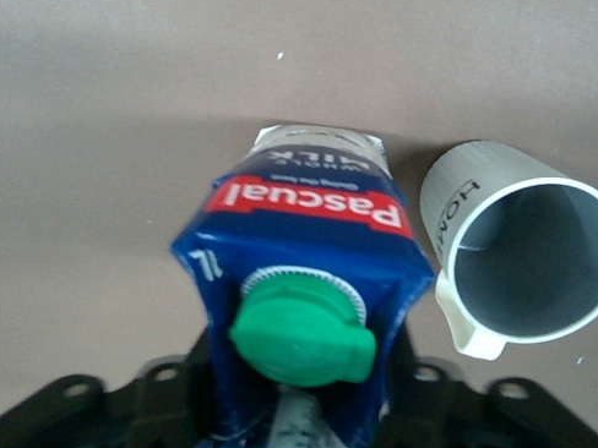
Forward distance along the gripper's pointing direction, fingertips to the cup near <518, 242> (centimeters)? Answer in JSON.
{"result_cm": 12.7}

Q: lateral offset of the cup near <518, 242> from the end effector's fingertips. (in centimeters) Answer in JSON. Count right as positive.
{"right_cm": 12.0}

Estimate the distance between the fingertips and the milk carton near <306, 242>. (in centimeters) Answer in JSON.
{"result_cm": 6.4}

